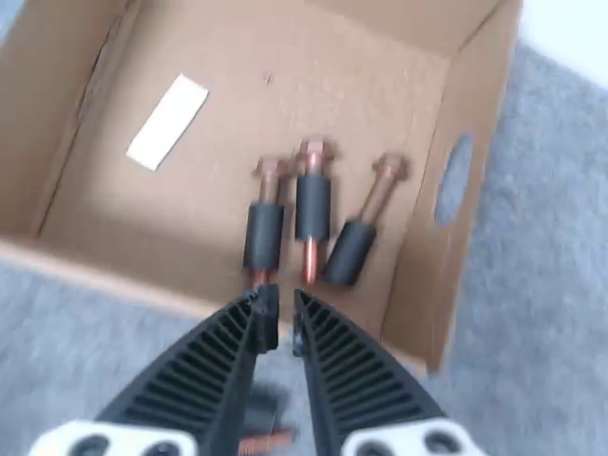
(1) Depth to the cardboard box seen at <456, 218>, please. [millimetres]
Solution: The distance between the lens and the cardboard box seen at <456, 218> is 192 millimetres.
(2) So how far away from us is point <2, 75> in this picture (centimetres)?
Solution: Seen from the camera, point <2, 75> lies at a depth of 16.3 centimetres.
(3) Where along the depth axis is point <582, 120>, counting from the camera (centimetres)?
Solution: From the viewpoint of this photo, point <582, 120> is 26.6 centimetres away.
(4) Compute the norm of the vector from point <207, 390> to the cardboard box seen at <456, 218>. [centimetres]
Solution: Point <207, 390> and the cardboard box seen at <456, 218> are 14.0 centimetres apart.
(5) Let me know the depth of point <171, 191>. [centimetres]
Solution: In this image, the depth of point <171, 191> is roughly 22.3 centimetres.
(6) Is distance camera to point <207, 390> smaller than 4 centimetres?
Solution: No
